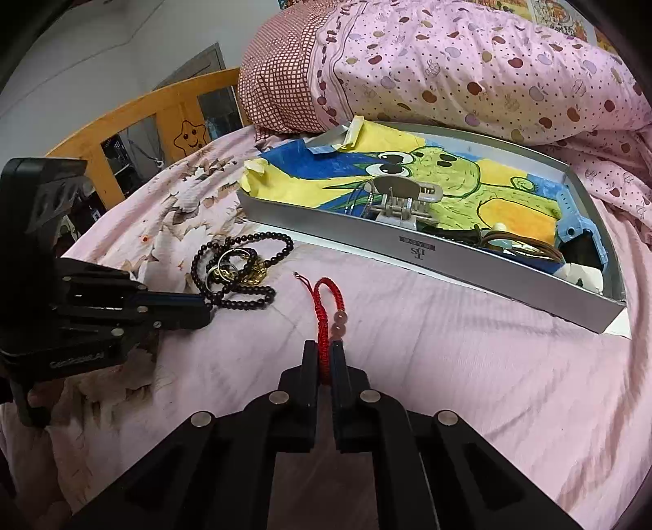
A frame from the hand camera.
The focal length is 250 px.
Input: Say the depth of the surface at 312,305.
[A] 27.0 centimeters [B] 15.4 centimeters
Output: B
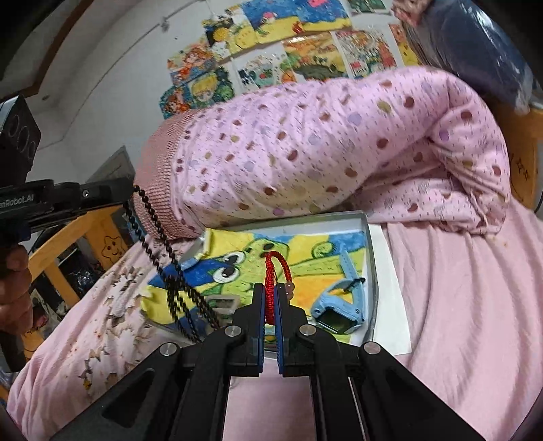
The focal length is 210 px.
Input: Say the depth of the surface at 389,91.
[A] 9.4 centimeters [B] 40.9 centimeters [C] 19.6 centimeters [D] 85.6 centimeters
Output: C
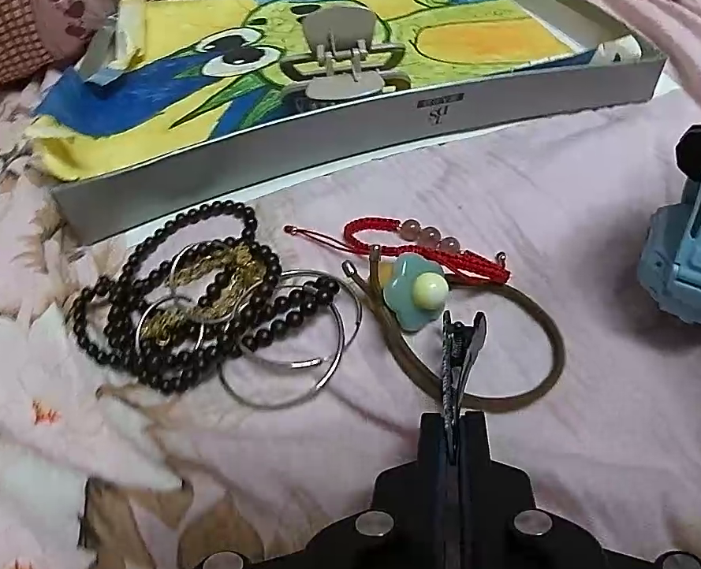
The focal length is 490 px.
Input: Say the depth of the surface at 307,329.
[A] 9.5 centimeters [B] 15.8 centimeters [C] 26.2 centimeters
Output: B
